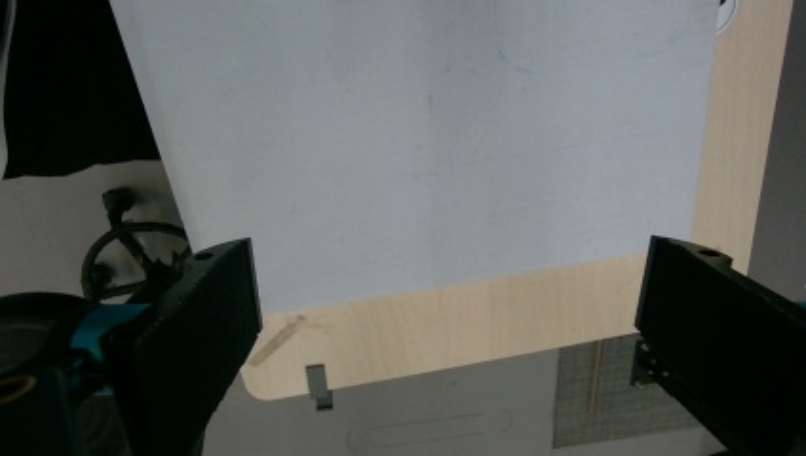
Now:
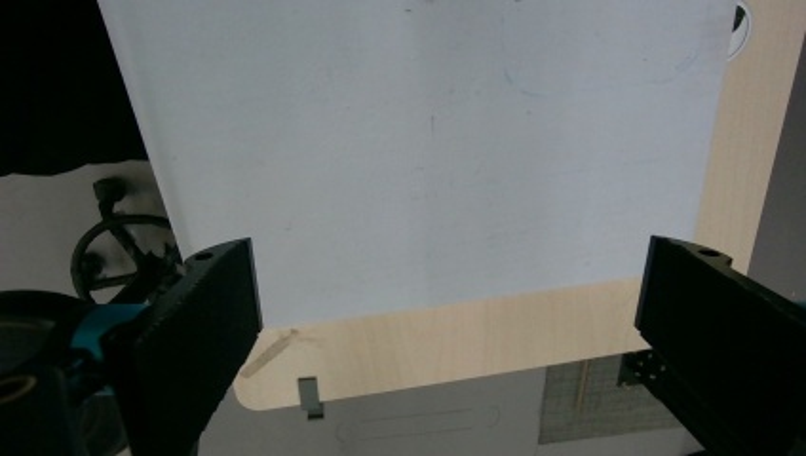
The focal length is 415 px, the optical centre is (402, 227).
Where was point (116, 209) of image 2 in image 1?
[125, 218]
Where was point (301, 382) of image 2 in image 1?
[309, 370]
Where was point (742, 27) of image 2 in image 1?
[729, 1]
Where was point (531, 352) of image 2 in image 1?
[538, 334]
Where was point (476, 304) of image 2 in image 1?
[480, 286]
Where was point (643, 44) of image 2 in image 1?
[632, 19]
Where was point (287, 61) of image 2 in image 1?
[288, 45]
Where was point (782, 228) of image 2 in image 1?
[789, 219]
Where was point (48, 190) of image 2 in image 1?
[59, 202]
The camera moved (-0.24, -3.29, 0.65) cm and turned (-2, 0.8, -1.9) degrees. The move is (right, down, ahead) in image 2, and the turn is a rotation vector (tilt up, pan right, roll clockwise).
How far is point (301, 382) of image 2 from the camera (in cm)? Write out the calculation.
Match in image 1: (309, 370)
Lens distortion: small
Without the rotation = (309, 370) rotated by (2, -0.8, 1.9) degrees = (300, 351)
Shift in y = 351 - 382 = -31 px
Pixels from centre = 351 - 227 = 124 px
Depth = (focal length * move down - pixels from centre * move ahead) / shift = (415 * (-3.29) - 124 * 0.65) / (-31) = (-1365.35 - 80.6) / (-31) = -1445.95 / (-31) = 46.6 cm
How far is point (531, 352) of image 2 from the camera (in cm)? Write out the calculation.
Match in image 1: (538, 334)
Lens distortion: small
Without the rotation = (538, 334) rotated by (2, -0.8, 1.9) degrees = (527, 323)
Shift in y = 323 - 352 = -29 px
Pixels from centre = 323 - 227 = 96 px
Depth = (focal length * move down - pixels from centre * move ahead) / shift = (415 * (-3.29) - 96 * 0.65) / (-29) = (-1365.35 - 62.4) / (-29) = -1427.75 / (-29) = 49.2 cm
